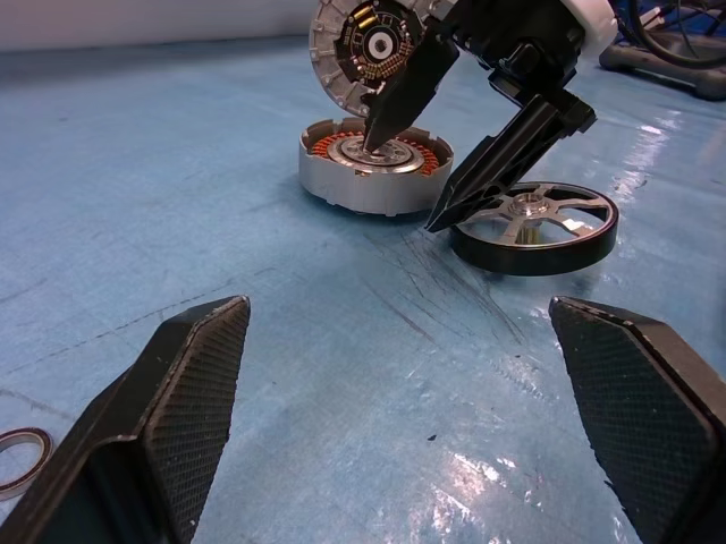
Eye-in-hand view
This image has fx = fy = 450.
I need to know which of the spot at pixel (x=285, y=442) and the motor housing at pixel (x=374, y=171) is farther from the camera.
I think the motor housing at pixel (x=374, y=171).
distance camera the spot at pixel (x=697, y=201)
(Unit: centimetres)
I'd say 31.4 cm.
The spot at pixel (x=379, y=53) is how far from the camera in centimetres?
It's 28.0 cm away.
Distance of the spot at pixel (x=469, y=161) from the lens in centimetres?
It's 20.8 cm away.
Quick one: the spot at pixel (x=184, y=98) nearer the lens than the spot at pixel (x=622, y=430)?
Nope
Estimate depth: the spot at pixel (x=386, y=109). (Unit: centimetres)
Roughly 24.6 cm.
